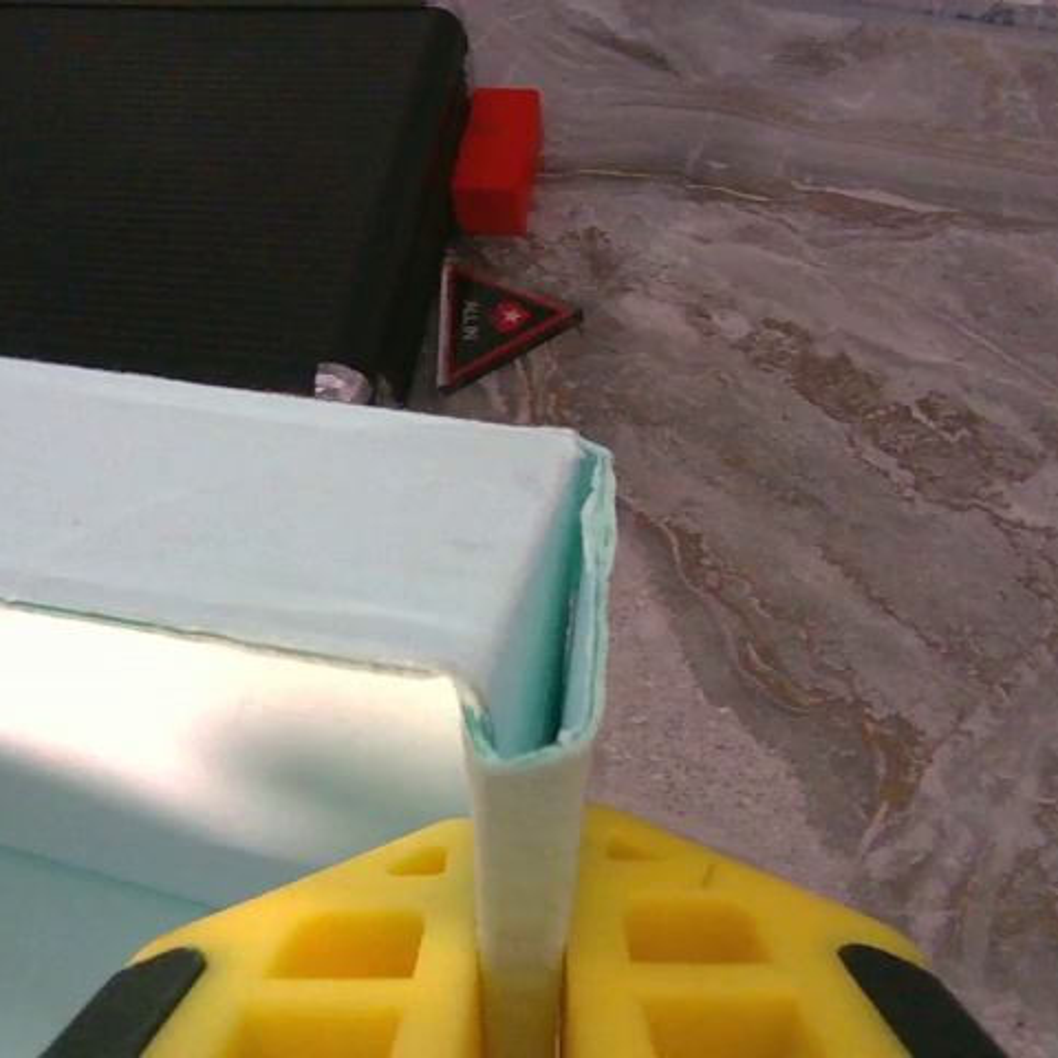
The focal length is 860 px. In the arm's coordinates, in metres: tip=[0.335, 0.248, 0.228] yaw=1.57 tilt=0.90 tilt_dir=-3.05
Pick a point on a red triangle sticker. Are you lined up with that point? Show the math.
Red triangle sticker: at (499, 320)
Going straight down, the gripper lands at: (521, 855)
Error right in the picture: about -0.027 m
Error up in the picture: about 0.231 m
Picture right, in the arm's axes = (cos(yaw), sin(yaw)) = (cos(1.57), sin(1.57)) = (0.001, 1.000)
Picture up, in the arm's axes = (-sin(yaw), cos(yaw)) = (-1.000, 0.001)
Move = error right * picture right + error up * picture up = -0.027 * (0.001, 1.000) + 0.231 * (-1.000, 0.001) = (-0.231, -0.027) m
New position = tip + move = (0.335, 0.248) + (-0.231, -0.027) = (0.104, 0.221) m
Distance to move = sqrt((-0.231)^2 + (-0.027)^2) = 0.233 m
Lined up (within 0.02 m)? 0.233 >= 0.02, so no
